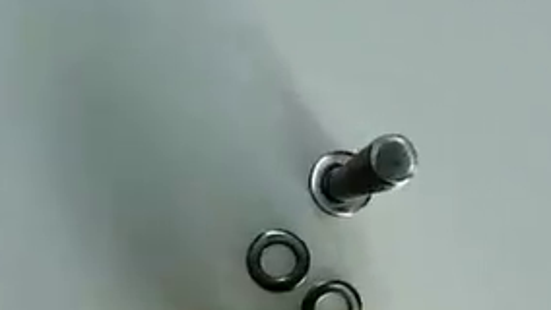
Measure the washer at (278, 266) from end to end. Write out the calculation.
Real span ≈ 2.0 cm
Endpoints: (278, 229), (278, 291)
Span in pixels = 291 − 229 = 62 px
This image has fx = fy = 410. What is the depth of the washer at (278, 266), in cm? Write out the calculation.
Depth = focal length × real span ÷ span in pixels = 410 × 2.0 ÷ 62 = 13.2 cm
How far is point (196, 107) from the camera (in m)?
0.13
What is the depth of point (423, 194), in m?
0.13
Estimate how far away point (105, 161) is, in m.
0.13
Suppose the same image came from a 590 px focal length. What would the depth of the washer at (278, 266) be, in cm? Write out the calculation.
Depth = focal length × real span ÷ span in pixels = 590 × 2.0 ÷ 62 = 19.0 cm
